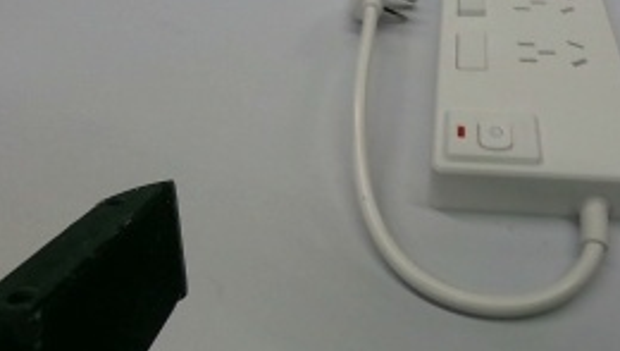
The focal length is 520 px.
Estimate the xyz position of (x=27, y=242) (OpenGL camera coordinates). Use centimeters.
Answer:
(-12.0, -2.9, -23.8)

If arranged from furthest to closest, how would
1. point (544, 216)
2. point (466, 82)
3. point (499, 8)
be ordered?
point (499, 8)
point (466, 82)
point (544, 216)

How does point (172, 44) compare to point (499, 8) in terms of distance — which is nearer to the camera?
point (499, 8)

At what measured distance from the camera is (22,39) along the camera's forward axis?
1.156ft

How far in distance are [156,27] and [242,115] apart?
112mm

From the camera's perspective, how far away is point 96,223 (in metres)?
0.079

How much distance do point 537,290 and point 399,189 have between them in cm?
7.0

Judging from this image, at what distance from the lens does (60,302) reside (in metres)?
0.065

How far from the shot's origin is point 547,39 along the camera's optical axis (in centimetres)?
23.9

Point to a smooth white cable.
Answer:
(380, 225)

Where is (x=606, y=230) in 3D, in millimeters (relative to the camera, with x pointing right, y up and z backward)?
(114, -21, -187)

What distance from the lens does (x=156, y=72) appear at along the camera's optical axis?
1.010 feet

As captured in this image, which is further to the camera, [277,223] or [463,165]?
[277,223]

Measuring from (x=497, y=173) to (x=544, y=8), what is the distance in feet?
0.385

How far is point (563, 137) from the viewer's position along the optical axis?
199 millimetres

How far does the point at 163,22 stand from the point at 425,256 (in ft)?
0.778

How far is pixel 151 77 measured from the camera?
0.305m

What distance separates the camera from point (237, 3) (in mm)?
346
